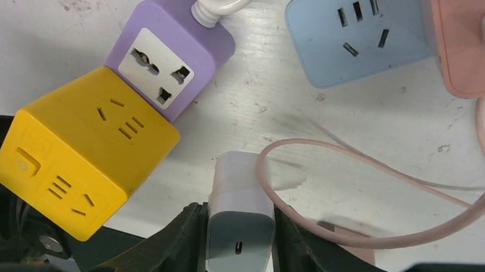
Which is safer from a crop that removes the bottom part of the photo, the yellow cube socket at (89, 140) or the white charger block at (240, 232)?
the yellow cube socket
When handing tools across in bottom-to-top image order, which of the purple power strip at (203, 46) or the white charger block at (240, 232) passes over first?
the white charger block
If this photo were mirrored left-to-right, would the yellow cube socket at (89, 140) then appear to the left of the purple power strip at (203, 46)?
no
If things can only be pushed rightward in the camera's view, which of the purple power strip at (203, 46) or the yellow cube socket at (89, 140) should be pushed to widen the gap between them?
the purple power strip
